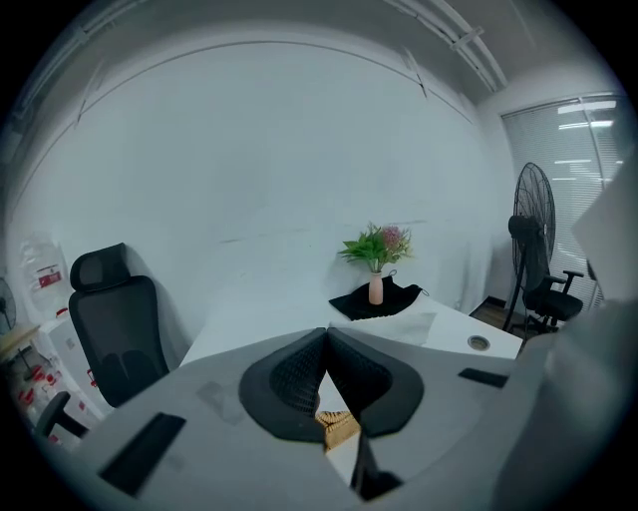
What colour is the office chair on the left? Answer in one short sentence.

The chair is black.

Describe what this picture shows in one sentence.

A wide-angle view past a gripper's dark jaws shows a white desk with a vase of flowers on it, along with office chairs, a large fan and a plain wall.

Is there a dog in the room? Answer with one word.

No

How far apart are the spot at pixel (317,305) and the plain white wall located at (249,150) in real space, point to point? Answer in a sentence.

The direct distance between the spot at pixel (317,305) and the plain white wall located at (249,150) works out to 656 millimeters.

